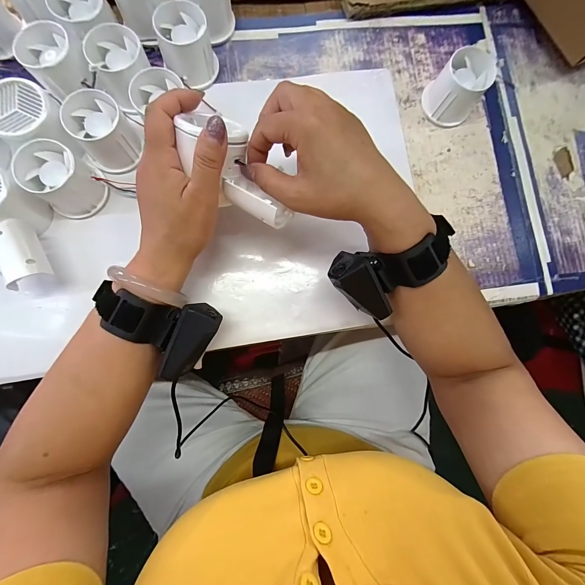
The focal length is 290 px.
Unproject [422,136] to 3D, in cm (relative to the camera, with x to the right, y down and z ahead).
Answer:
(15.1, -18.2, 34.0)

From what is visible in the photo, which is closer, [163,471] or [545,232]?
[545,232]

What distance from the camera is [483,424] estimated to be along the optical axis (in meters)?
0.244

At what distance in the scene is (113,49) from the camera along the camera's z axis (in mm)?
286

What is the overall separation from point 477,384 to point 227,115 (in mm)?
373

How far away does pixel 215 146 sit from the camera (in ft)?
0.687

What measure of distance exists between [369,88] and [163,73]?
0.224m

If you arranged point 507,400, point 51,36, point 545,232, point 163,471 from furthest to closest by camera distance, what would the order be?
point 163,471 → point 545,232 → point 51,36 → point 507,400

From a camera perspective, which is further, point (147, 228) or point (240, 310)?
point (240, 310)

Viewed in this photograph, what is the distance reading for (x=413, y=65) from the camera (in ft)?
1.145

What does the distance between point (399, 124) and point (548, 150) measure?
0.605ft

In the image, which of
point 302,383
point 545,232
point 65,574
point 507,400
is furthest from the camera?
point 302,383

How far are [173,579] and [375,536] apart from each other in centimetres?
13.2

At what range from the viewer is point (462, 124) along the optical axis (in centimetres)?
34.4

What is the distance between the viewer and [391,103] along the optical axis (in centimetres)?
34.1

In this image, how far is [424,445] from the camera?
17.32 inches

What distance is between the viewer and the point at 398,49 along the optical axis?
0.350 metres

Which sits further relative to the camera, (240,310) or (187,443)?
(187,443)

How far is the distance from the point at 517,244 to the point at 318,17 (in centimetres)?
35.5

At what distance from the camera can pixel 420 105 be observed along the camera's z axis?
34.2 centimetres

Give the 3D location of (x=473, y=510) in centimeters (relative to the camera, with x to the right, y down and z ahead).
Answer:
(12.5, 15.1, 20.3)

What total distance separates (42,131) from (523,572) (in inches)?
18.68

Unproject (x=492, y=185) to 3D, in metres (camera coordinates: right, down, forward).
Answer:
(0.234, -0.124, 0.341)
